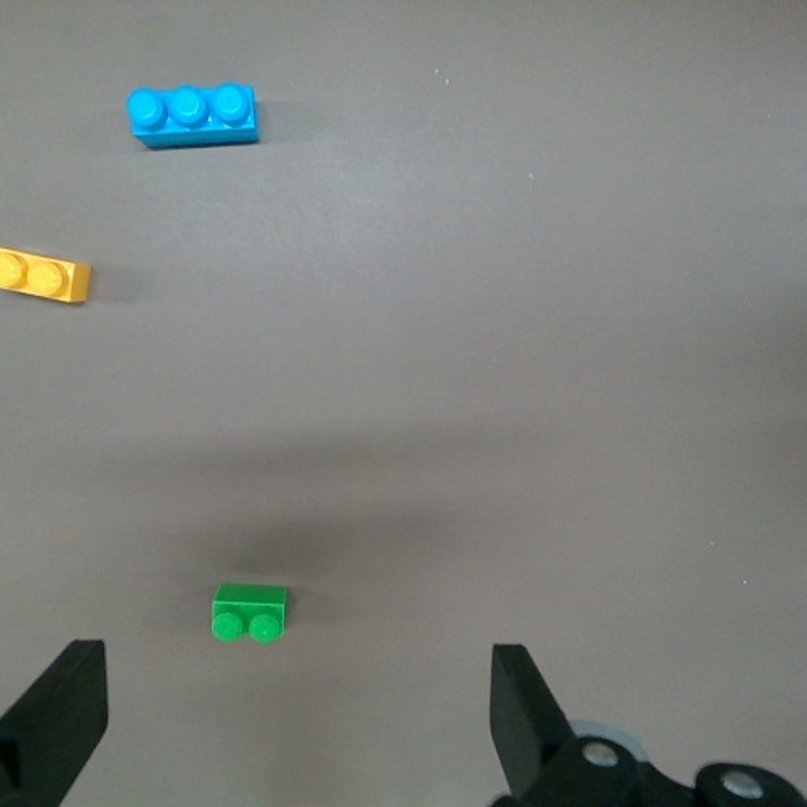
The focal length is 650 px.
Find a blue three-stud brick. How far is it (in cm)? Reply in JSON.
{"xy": [187, 116], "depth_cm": 48.1}
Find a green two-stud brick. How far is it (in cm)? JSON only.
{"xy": [242, 609], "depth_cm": 56.3}
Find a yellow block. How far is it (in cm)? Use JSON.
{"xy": [41, 276], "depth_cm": 50.6}
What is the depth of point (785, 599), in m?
0.623
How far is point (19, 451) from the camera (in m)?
0.573
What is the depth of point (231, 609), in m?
0.561
